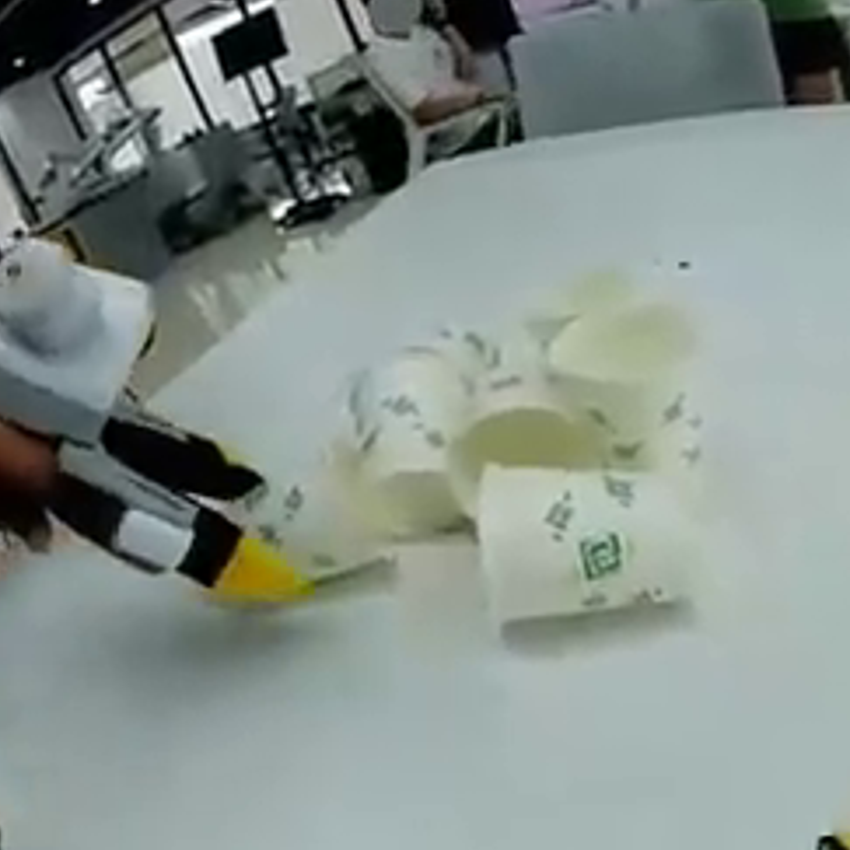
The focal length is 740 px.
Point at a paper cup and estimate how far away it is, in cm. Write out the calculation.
Pixel: (564, 540)
Endpoints: (589, 473), (589, 610)
Size in the image = 610 − 473 = 137 px
Actual size ≈ 5.5 cm
Depth = focal length × actual size ÷ size in the image = 740 × 5.5 ÷ 137 = 29.7 cm
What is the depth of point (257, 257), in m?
4.201
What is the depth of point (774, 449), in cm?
35.2
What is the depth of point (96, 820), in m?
0.315
